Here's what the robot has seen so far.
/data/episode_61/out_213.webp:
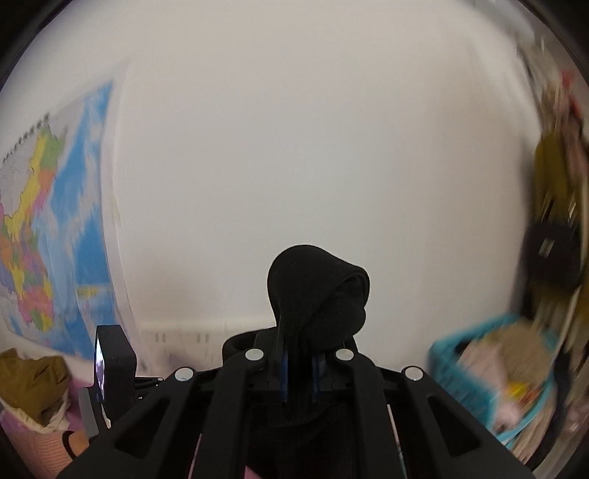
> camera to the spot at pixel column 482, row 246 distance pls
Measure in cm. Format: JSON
{"result_cm": 40}
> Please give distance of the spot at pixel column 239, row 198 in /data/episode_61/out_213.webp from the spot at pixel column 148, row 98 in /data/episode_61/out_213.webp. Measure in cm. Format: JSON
{"result_cm": 26}
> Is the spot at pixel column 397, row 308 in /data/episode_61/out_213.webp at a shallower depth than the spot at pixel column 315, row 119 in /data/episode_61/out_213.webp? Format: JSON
{"result": false}
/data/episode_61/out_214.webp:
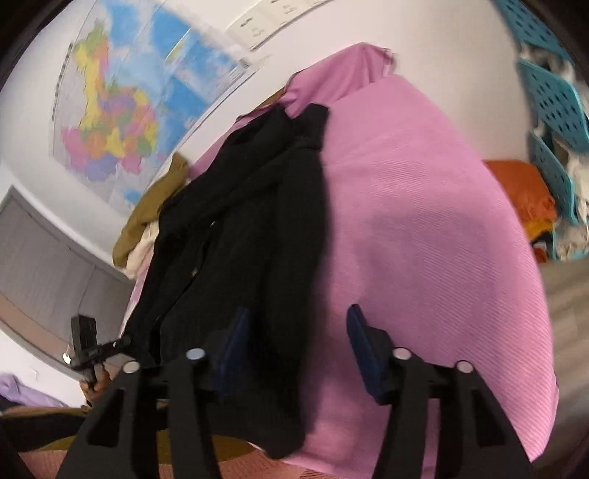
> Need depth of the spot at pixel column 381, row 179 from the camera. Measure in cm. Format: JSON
{"result_cm": 15}
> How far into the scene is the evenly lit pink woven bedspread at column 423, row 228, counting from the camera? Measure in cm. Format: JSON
{"result_cm": 11}
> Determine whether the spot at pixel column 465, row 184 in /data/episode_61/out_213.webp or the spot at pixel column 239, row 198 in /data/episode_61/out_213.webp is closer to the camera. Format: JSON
{"result": "spot at pixel column 239, row 198 in /data/episode_61/out_213.webp"}
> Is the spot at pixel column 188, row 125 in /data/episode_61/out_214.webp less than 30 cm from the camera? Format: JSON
{"result": false}
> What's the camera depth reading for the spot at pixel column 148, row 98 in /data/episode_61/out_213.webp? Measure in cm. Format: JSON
{"result_cm": 26}
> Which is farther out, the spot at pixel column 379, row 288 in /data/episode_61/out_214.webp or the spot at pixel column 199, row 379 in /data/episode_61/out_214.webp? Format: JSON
{"result": "spot at pixel column 379, row 288 in /data/episode_61/out_214.webp"}
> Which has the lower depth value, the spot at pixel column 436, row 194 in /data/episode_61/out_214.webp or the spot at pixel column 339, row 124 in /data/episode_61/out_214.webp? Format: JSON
{"result": "spot at pixel column 436, row 194 in /data/episode_61/out_214.webp"}
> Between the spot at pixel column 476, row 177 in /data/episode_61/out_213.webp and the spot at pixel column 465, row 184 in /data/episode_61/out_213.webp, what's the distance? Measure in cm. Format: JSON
{"result_cm": 5}
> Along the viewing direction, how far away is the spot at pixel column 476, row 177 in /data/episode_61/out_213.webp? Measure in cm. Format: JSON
{"result_cm": 37}
